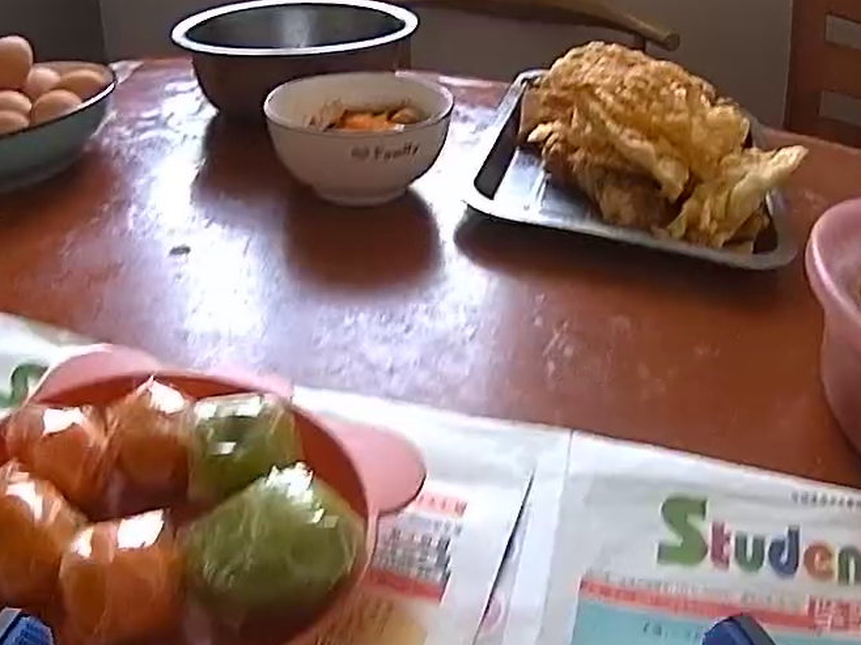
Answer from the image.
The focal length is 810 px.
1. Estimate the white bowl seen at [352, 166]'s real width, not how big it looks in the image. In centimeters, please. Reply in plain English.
The physical width of the white bowl seen at [352, 166] comes out to 10.1 cm.
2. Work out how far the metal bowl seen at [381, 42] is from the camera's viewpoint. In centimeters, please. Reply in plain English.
The camera sees the metal bowl seen at [381, 42] at a depth of 52.4 cm.
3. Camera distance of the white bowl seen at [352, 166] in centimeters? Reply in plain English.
Looking through the camera, the white bowl seen at [352, 166] is about 44.3 cm away.
